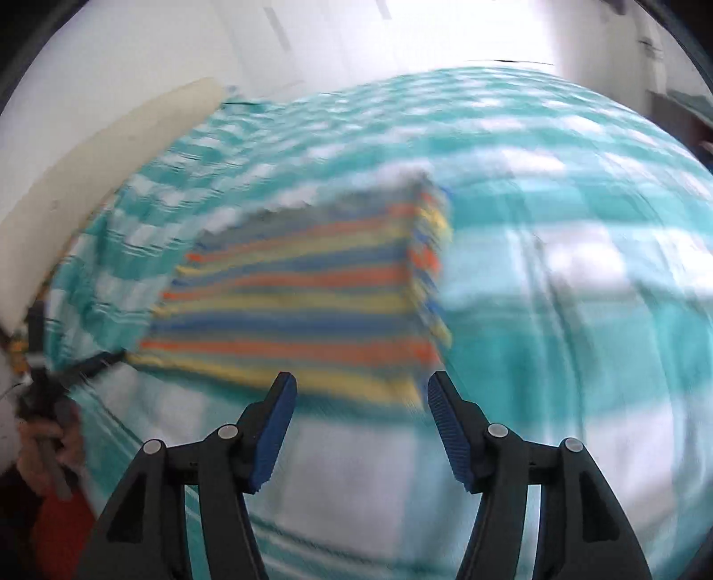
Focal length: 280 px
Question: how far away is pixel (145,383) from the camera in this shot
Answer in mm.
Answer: 244

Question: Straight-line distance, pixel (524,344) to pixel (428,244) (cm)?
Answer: 12.4

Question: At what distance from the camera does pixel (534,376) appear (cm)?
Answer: 13.6

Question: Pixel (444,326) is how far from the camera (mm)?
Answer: 181

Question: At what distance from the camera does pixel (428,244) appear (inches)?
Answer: 9.3

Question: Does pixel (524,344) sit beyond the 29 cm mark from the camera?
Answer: Nope

